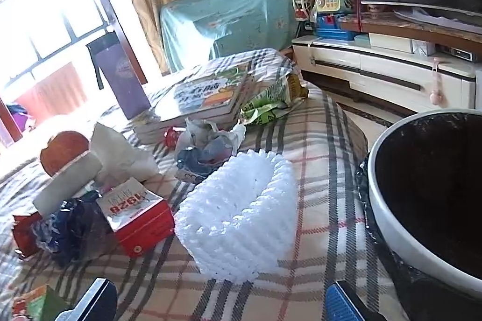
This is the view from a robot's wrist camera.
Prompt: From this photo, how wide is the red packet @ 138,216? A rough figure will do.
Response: Approximately 0.05 metres.

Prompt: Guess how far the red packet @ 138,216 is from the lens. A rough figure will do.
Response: Approximately 0.22 metres.

